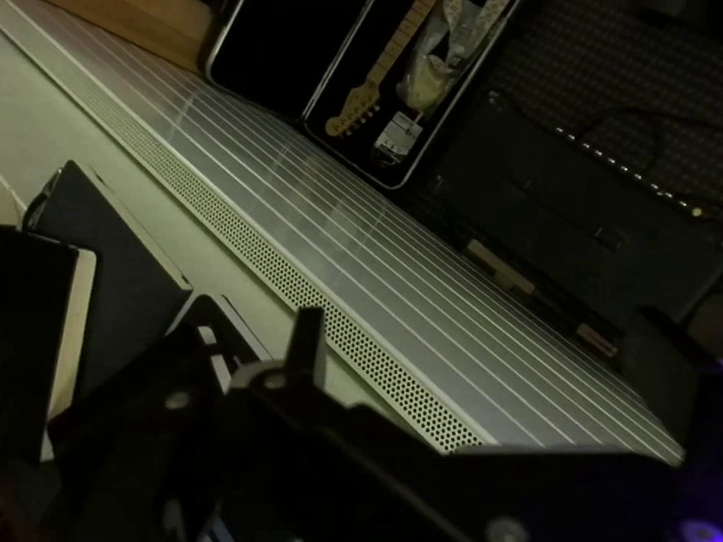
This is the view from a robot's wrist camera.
<question>Camera-to-pixel (x=384, y=186) range? Answer in a sentence.</question>
<answer>Along the camera's viewing axis, pixel (x=384, y=186) is 135.7 cm out.</answer>
<question>Tell me how far into the scene pixel (x=133, y=42) sits, measured from the camera. Answer in a sentence.</question>
<answer>In camera coordinates, pixel (x=133, y=42) has a depth of 108.0 cm.</answer>
<question>Distance of pixel (x=384, y=186) relative to pixel (x=133, y=42)? Answer in a sentence.</question>
<answer>The distance separating pixel (x=133, y=42) and pixel (x=384, y=186) is roughly 61.5 cm.</answer>
<question>Need the camera-distance difference: the open guitar case near (x=370, y=105) minus pixel (x=120, y=304). Answer in a sentence.</question>
<answer>The additional distance from the camera to the open guitar case near (x=370, y=105), beyond pixel (x=120, y=304), is 103.2 cm.</answer>
<question>From the camera, how far is pixel (x=611, y=95)? Answer in a sentence.</question>
<answer>Judging by eye, pixel (x=611, y=95) is 120.8 cm from the camera.</answer>
<question>Distance of the open guitar case near (x=370, y=105) relative to pixel (x=120, y=304)? Answer in a sentence.</question>
<answer>The distance of pixel (x=120, y=304) from the open guitar case near (x=370, y=105) is about 113.3 cm.</answer>
